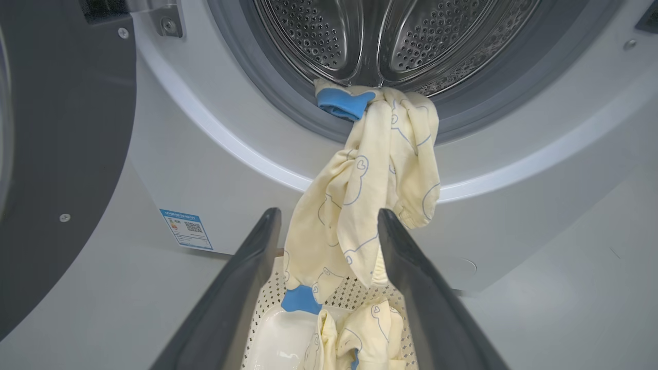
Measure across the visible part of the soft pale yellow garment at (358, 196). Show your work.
Actual size ≈ 14.0 cm
Opposite edges: (308, 187), (434, 210)
Apparent size = √((434 − 308)² + (210 − 187)²) = 128 px
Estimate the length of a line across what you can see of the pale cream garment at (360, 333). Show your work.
Actual size ≈ 13.2 cm
Opposite edges: (313, 333), (401, 333)
Apparent size = 401 − 313 = 88 px
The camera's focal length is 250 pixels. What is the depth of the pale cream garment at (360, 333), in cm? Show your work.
Depth = focal length × actual size / apparent size = 250 × 13.2 / 88 = 37.5 cm
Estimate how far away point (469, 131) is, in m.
0.27
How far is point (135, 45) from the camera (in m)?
0.19
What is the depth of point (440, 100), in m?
0.28
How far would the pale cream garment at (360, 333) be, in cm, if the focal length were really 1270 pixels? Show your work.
Depth = focal length × actual size / apparent size = 1270 × 13.2 / 88 = 190.5 cm
